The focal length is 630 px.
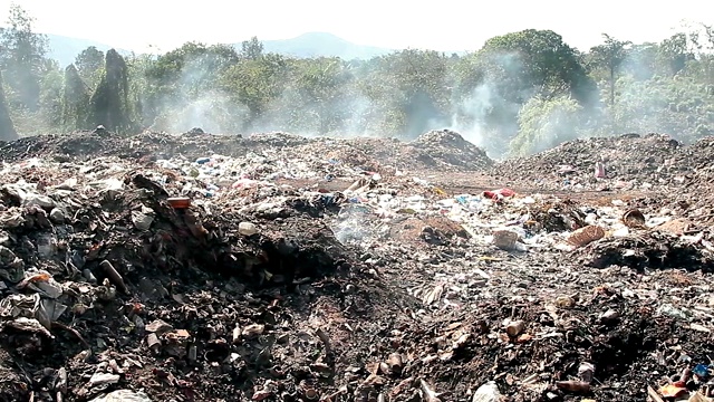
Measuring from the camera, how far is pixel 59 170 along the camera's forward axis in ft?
31.1

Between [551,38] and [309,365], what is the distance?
24.3 metres

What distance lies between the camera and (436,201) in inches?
375

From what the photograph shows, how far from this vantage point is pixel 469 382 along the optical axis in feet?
12.1

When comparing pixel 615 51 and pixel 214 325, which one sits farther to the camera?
pixel 615 51

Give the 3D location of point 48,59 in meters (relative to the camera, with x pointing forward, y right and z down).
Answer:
(35.44, -17.42, -7.97)

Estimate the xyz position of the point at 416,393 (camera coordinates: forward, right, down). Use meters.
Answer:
(3.78, 0.36, 1.16)

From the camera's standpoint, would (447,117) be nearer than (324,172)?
No

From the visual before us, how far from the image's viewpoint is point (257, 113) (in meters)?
23.9

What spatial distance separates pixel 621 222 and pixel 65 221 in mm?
6894

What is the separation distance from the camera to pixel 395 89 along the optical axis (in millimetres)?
25031

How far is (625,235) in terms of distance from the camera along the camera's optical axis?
705cm

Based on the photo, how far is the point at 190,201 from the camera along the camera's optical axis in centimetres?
518

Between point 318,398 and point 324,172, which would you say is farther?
point 324,172

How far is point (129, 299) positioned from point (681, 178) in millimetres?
11058

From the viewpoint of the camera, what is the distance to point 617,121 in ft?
75.3

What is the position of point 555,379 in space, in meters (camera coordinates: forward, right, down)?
(3.41, 1.08, 0.97)

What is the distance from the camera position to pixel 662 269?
20.4 ft

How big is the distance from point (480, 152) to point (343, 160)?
6.57 metres

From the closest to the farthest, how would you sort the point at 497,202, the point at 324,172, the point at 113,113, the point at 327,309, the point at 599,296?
the point at 599,296 → the point at 327,309 → the point at 497,202 → the point at 324,172 → the point at 113,113

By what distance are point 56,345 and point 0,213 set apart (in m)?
1.15

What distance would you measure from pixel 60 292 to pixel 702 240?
258 inches

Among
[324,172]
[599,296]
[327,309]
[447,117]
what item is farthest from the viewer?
[447,117]
